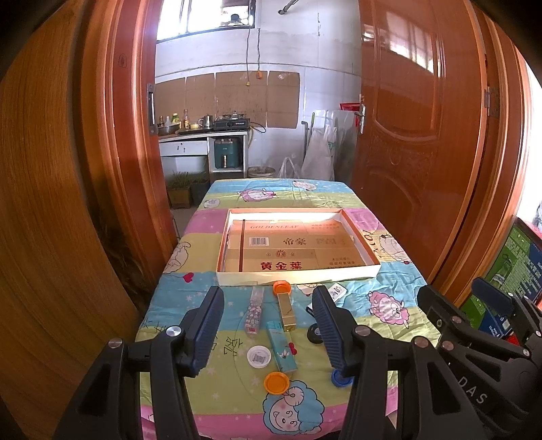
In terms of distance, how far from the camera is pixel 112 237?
0.894 ft

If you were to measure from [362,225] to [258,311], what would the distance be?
0.391 meters

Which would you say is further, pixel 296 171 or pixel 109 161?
pixel 296 171

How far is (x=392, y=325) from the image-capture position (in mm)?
273

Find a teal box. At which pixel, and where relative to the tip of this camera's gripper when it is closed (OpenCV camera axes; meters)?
(282, 348), offset (0.017, 0.113, 0.115)

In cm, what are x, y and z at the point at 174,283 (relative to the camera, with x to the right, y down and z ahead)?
(-17.1, 8.5, 34.3)

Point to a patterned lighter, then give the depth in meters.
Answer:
[254,311], 0.288 meters

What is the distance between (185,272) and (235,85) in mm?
2174

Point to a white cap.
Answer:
(258, 356)

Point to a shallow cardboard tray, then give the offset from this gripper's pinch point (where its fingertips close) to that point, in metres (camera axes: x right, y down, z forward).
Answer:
(222, 252), offset (-0.090, -0.004, 0.266)

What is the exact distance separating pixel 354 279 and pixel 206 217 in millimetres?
397

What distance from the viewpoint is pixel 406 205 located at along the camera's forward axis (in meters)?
0.723

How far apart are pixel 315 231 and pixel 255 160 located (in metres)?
1.914

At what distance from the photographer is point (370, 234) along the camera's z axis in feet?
1.637

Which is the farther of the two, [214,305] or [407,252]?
[407,252]

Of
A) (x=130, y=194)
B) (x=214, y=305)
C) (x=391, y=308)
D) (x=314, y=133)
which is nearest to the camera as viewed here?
(x=214, y=305)

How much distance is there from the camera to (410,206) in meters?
0.699

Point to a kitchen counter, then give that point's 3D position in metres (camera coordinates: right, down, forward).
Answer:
(200,135), at (-0.589, -0.872, 1.567)

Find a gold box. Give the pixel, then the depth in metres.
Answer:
(286, 311), 0.291 metres

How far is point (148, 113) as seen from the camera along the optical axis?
0.884 ft

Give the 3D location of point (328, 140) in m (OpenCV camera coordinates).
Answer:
(0.470, -0.759, 1.481)

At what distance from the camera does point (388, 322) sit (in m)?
0.279

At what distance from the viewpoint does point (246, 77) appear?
170.8 centimetres
